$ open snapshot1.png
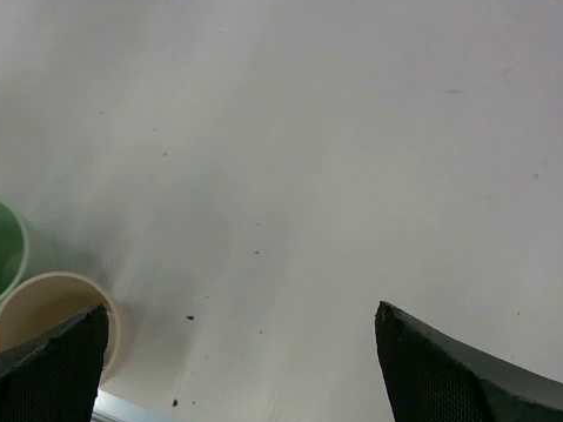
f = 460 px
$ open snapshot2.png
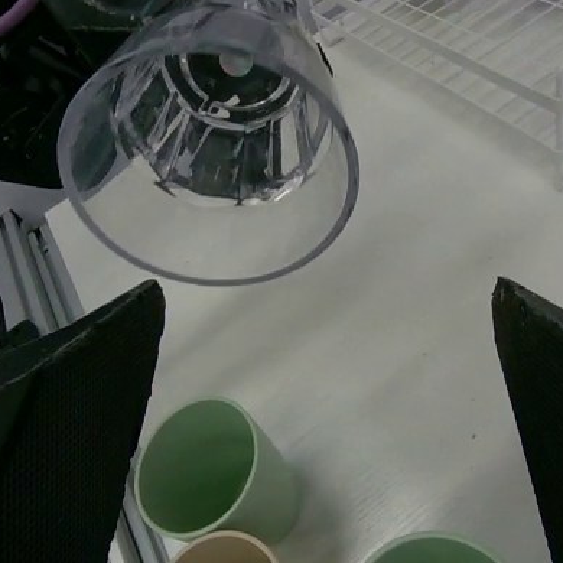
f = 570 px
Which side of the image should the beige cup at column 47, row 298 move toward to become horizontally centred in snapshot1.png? right
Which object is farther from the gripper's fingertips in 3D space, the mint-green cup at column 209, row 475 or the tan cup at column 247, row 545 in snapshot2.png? the mint-green cup
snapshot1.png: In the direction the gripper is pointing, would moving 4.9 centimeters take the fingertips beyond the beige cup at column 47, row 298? no
